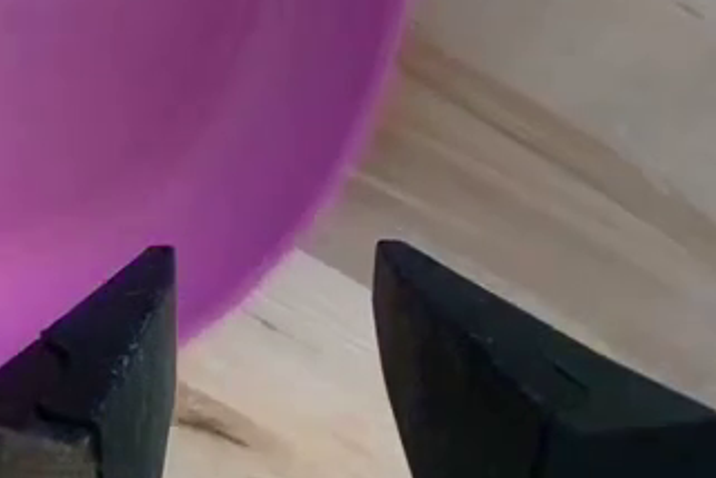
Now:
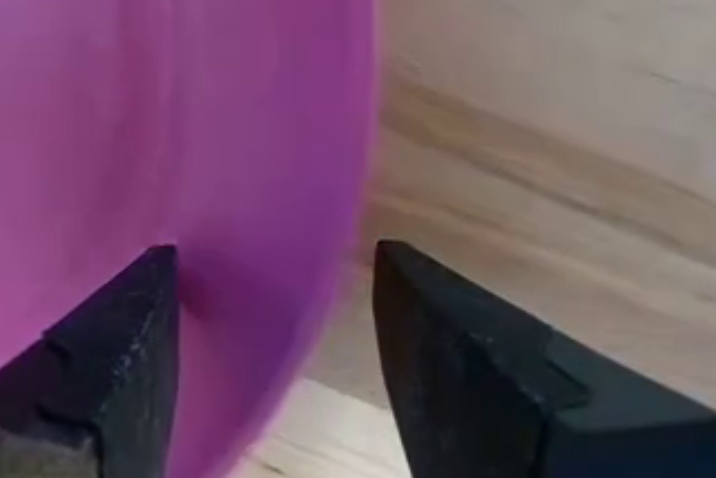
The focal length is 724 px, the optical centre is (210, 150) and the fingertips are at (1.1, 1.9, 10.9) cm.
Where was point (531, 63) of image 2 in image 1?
[507, 34]
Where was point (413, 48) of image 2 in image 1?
[426, 12]
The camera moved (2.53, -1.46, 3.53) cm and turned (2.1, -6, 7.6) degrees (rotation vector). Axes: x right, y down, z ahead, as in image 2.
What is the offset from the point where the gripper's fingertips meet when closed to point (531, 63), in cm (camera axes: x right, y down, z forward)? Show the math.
In image 1: (507, 34)
Lens distortion: small
Without the rotation = (507, 34) rotated by (-2.1, 6, -7.6) degrees = (580, 11)
Parallax in y = 11 - 63 = -52 px
Pixels from centre = 11 - 150 = -139 px
Depth = (focal length × move down - pixels from centre × move ahead) / parallax = (724 × (-1.46) - (-139) × 3.53) / (-52) = (-1057.04 - (-490.67)) / (-52) = -566.37 / (-52) = 10.9 cm
Right of the camera = (x - centre x) × depth / focal length = (531 - 210) × 10.9 / 724 = 4.8 cm
Down from the camera = (y - centre y) × depth / focal length = (63 - 150) × 10.9 / 724 = -1.3 cm
From the fingertips = (right, down, depth) - fingertips = (4.8, -1.3, 10.9) - (1.1, 1.9, 10.9) = (3.7, -3.2, 0.0) cm
Between the fingers? no
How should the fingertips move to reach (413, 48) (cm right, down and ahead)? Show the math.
In image 1: (426, 12)
Lens distortion: small
Without the rotation = (426, 12) rotated by (-2.1, 6, -7.6) degrees = (490, 2)
Parallax in x = 490 - 413 = 77 px
Pixels from centre = 490 - 210 = 280 px
Depth = (focal length × move right - pixels from centre × move ahead) / parallax = (724 × 2.53 - 280 × 3.53) / 77 = (1831.72 - 988.4) / 77 = 843.32 / 77 = 11.0 cm
Right of the camera = (x - centre x) × depth / focal length = (413 - 210) × 11.0 / 724 = 3.1 cm
Down from the camera = (y - centre y) × depth / focal length = (48 - 150) × 11.0 / 724 = -1.5 cm
From the fingertips = (right, down, depth) - fingertips = (3.1, -1.5, 11.0) - (1.1, 1.9, 10.9) = (2.0, -3.4, 0.1) cm
Between the fingers? no
